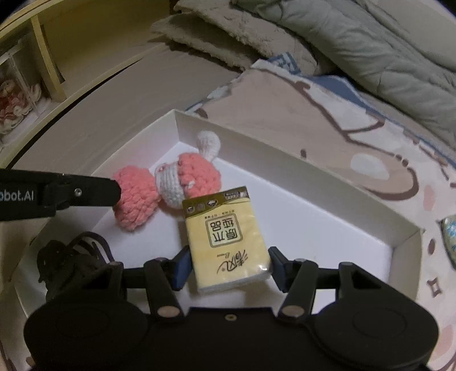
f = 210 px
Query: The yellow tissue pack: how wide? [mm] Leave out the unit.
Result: 44
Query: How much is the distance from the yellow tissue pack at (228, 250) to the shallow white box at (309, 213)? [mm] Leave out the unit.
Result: 119
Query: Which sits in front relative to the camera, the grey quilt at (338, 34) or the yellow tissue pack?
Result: yellow tissue pack
